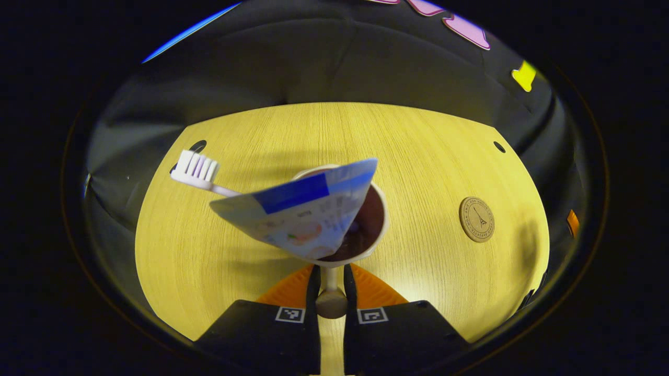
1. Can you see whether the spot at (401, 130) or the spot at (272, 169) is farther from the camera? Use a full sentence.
Out of the spot at (401, 130) and the spot at (272, 169), the one further from the camera is the spot at (401, 130).
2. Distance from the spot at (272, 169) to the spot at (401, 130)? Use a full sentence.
The 3D distance between the spot at (401, 130) and the spot at (272, 169) comes to 262 millimeters.
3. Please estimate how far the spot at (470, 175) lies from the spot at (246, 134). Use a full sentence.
A straight line from the spot at (470, 175) to the spot at (246, 134) would be 454 millimeters long.
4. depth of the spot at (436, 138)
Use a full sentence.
The camera sees the spot at (436, 138) at a depth of 297 millimeters.
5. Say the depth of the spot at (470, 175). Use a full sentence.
The z-distance from the camera to the spot at (470, 175) is 249 millimeters.
